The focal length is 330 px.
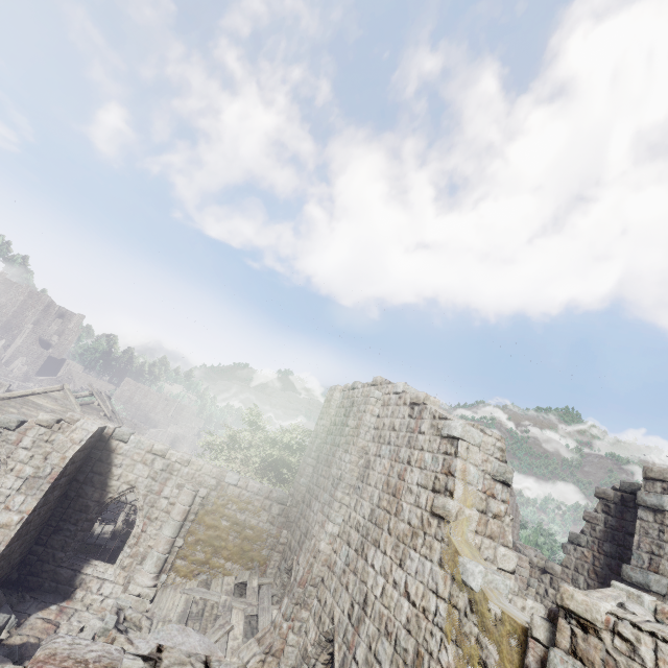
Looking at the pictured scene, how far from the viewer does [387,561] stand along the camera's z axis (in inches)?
344

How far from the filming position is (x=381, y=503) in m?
10.1

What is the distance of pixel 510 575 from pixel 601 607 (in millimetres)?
4950

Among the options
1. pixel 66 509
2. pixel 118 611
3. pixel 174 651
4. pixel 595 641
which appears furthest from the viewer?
pixel 66 509

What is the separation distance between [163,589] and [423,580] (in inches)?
470

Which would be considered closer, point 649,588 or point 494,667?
point 494,667

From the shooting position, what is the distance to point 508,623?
17.8 feet

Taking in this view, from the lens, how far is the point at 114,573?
43.9 ft

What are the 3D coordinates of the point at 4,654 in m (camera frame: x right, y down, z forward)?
(-9.15, 8.92, 9.28)

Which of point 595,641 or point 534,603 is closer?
point 595,641

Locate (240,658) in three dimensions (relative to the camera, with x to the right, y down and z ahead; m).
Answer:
(-2.93, 10.15, 10.46)

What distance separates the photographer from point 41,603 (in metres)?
11.9

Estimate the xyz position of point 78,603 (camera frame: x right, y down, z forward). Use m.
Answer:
(-9.66, 10.21, 12.64)

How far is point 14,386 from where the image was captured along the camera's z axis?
63844 millimetres

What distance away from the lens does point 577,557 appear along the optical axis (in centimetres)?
1316

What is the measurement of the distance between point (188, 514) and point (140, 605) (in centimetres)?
332

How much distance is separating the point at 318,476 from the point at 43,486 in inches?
399

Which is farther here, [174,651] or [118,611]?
[118,611]

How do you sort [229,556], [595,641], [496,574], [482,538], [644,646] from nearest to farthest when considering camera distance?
[644,646] < [595,641] < [496,574] < [482,538] < [229,556]

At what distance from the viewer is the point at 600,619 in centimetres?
420

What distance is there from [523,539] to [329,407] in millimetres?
42627

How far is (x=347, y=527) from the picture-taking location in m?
11.2

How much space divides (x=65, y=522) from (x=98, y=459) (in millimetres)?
2432
